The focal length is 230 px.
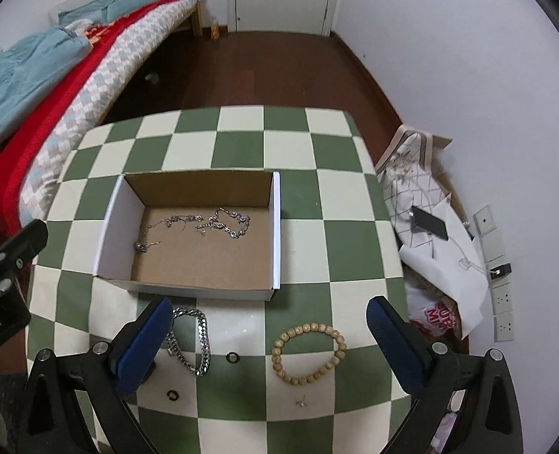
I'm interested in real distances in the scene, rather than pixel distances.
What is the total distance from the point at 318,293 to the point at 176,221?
19.5 cm

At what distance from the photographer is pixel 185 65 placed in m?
1.226

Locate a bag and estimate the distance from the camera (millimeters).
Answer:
(436, 315), 525 millimeters

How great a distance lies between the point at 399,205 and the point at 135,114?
4.253ft

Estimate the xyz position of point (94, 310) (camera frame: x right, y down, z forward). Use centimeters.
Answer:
(-23.4, 10.6, 21.6)

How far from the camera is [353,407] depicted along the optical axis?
202 millimetres

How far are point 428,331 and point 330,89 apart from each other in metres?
1.302

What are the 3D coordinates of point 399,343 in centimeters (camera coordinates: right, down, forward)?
(4.7, 4.4, 7.4)

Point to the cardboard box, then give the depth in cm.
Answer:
[277,231], 20.7 cm

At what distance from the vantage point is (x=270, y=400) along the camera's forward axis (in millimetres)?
202

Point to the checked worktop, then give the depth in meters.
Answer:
(309,238), 0.286 meters

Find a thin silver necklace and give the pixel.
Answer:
[184,218]

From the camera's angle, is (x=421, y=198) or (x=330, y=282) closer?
(x=330, y=282)

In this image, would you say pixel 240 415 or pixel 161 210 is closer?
pixel 240 415

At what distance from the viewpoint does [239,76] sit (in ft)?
3.824

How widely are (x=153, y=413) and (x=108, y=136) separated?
46.3cm

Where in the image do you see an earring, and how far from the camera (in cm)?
[302, 402], 20.3 cm

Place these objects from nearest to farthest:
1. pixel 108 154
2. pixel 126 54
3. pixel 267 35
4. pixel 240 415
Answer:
pixel 240 415
pixel 108 154
pixel 126 54
pixel 267 35

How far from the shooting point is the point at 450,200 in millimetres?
669

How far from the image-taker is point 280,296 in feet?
0.832

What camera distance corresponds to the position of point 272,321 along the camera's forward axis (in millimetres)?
241

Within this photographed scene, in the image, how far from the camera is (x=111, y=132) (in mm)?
342
